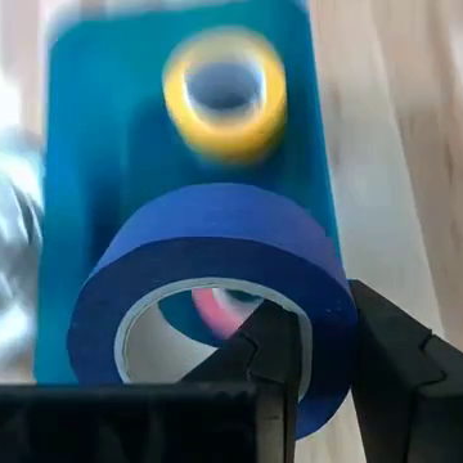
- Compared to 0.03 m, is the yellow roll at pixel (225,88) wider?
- Yes.
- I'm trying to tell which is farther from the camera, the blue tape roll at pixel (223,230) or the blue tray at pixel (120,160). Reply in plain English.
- I think the blue tray.
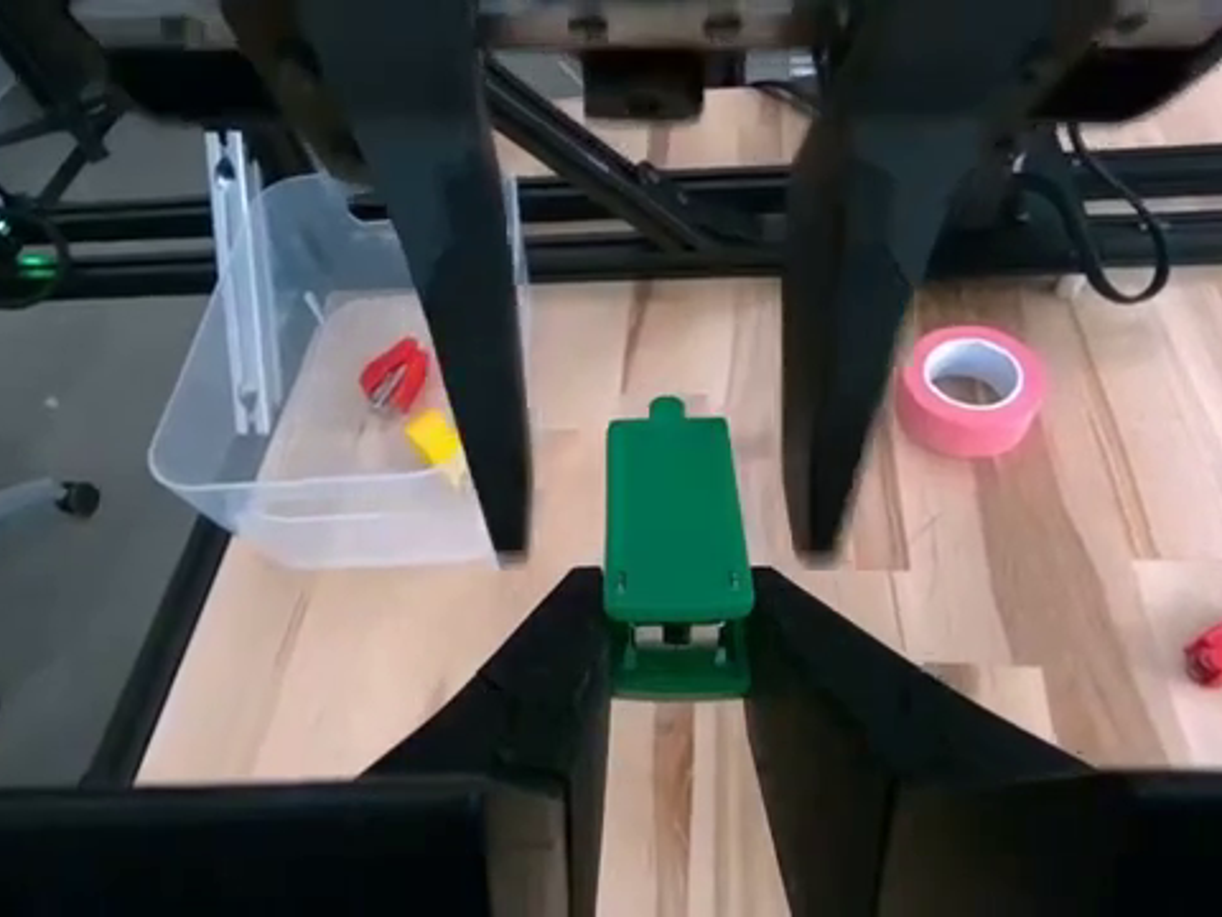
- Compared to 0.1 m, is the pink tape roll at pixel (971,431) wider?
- No.
